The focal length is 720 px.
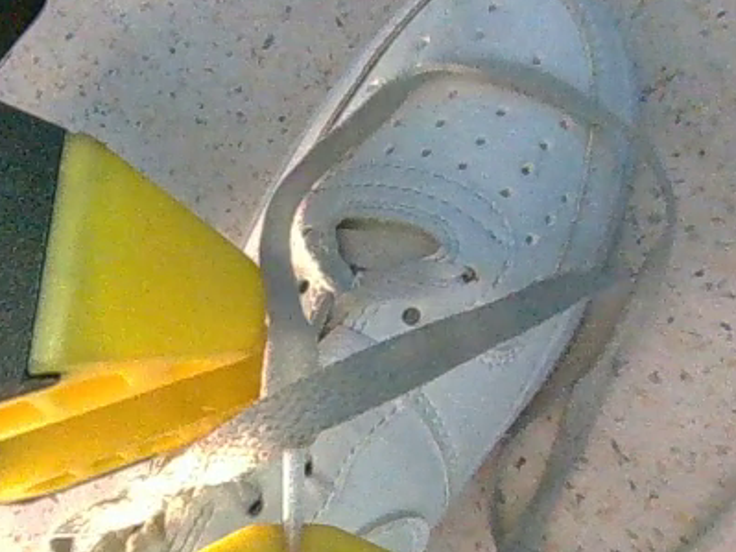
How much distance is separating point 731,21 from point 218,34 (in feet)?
0.54

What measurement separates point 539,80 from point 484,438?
0.08m

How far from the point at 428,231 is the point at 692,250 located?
89 millimetres

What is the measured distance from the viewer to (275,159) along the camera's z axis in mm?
250

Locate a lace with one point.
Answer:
(430,355)

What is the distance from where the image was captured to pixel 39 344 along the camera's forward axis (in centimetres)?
8.5

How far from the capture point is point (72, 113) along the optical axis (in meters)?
0.28

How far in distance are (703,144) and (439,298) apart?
101 mm

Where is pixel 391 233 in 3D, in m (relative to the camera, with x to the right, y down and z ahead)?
(0.005, -0.009, 0.162)

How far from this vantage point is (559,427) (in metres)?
0.21

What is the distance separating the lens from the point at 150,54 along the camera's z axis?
0.900 ft

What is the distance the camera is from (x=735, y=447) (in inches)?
7.70

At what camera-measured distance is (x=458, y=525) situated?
0.705ft

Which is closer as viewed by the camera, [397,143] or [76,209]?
[76,209]

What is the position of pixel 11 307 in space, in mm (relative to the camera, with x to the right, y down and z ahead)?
(-45, 4, 86)

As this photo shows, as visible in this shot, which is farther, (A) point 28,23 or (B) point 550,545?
(B) point 550,545

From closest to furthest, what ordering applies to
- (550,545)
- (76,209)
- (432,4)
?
1. (76,209)
2. (432,4)
3. (550,545)

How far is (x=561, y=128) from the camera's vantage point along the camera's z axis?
0.17m
